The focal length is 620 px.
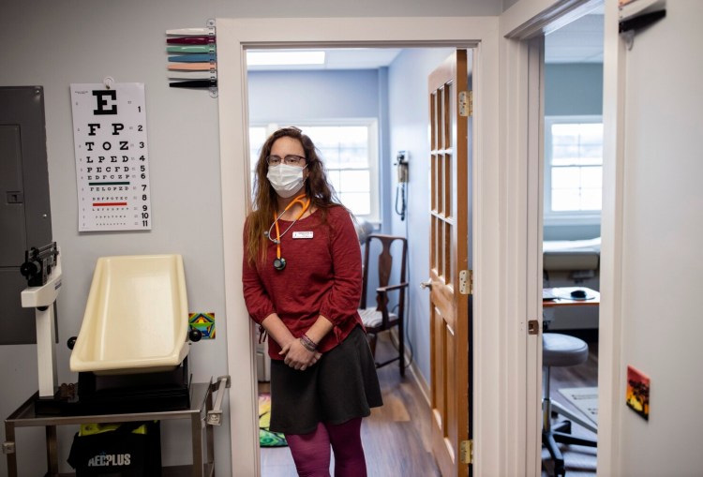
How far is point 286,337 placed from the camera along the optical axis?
2.07 metres

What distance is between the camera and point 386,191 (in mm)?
6055

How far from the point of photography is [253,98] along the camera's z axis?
589 cm

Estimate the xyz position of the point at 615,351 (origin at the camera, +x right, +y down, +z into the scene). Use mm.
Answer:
(662, 285, 1546)

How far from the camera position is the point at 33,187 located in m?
2.27

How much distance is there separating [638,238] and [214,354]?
1.57 m

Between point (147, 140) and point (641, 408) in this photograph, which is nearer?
point (641, 408)

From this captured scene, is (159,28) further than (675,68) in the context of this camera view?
Yes

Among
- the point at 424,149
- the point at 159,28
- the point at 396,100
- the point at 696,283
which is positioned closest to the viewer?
the point at 696,283

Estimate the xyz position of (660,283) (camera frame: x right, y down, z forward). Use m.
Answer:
(0.70, 0.10, 1.39)

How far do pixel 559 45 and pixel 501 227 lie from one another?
9.80 feet

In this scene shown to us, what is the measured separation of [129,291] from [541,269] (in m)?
1.54

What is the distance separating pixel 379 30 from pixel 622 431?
1.57 meters

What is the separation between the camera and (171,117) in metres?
2.28

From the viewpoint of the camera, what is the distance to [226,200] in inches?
90.3

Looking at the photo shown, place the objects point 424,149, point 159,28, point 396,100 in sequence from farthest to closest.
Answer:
point 396,100 → point 424,149 → point 159,28

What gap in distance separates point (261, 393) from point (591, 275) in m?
2.93

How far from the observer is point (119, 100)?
2.25m

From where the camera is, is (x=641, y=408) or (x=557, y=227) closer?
(x=641, y=408)

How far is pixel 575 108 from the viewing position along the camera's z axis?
223 inches

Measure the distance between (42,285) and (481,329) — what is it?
159cm

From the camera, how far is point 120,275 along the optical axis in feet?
7.37

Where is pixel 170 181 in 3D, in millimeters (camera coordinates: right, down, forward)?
(-677, -213, 2301)
